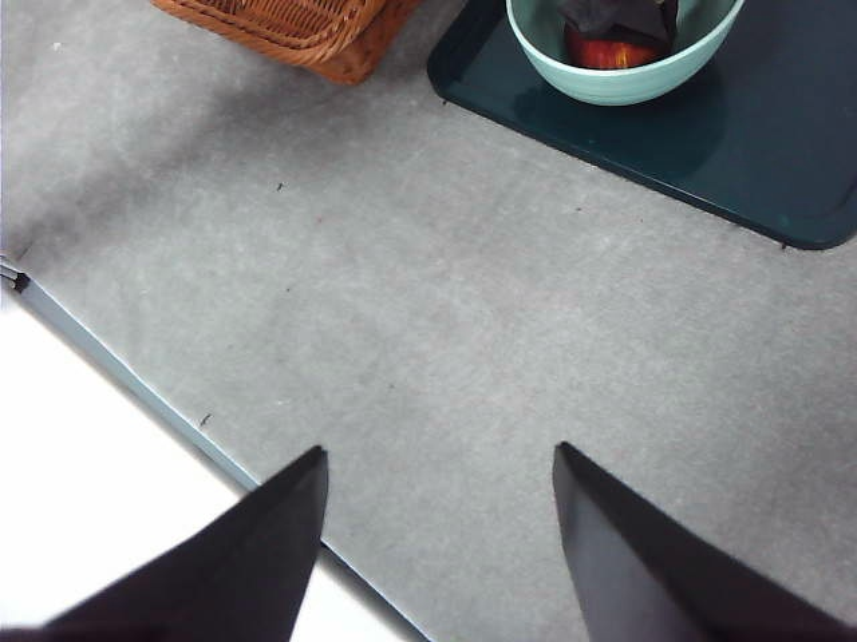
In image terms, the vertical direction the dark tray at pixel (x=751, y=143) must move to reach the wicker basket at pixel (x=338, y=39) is up.
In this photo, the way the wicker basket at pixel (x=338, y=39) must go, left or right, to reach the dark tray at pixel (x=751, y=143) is right.
